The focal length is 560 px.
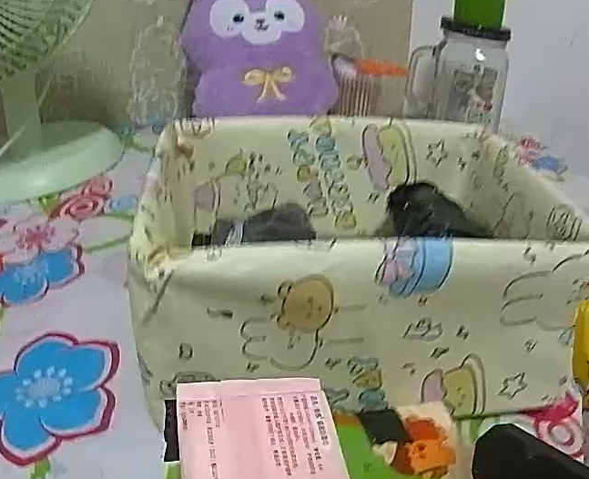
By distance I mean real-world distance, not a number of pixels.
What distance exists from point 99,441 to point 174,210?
0.119 m

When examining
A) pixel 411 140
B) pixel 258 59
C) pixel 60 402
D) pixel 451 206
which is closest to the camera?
pixel 60 402

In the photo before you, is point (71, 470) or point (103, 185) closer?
point (71, 470)

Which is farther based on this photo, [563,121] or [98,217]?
[563,121]

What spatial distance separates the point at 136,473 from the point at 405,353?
0.127 meters

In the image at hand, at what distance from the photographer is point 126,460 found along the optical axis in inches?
8.93

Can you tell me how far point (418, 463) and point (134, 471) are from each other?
122 millimetres

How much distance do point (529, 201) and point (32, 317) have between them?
293mm

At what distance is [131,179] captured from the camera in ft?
1.626

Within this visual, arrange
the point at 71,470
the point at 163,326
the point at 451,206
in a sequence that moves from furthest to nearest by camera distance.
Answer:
1. the point at 451,206
2. the point at 71,470
3. the point at 163,326

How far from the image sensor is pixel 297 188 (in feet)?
1.105

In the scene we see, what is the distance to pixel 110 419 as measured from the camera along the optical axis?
247 mm

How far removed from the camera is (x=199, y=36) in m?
0.527

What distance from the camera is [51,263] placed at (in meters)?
0.370

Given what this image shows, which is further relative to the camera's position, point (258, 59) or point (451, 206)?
point (258, 59)

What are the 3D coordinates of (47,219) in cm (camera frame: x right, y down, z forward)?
(-20.2, -2.4, 43.3)

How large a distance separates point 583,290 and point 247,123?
0.200 metres

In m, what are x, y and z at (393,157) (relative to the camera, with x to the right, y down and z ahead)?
(0.060, -0.052, 0.337)

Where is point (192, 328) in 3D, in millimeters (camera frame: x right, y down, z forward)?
(-37, 31, 197)

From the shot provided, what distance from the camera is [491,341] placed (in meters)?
0.224

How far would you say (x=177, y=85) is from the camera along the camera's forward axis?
2.065 feet

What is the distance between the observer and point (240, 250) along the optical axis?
189mm

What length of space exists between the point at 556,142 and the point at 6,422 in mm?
754
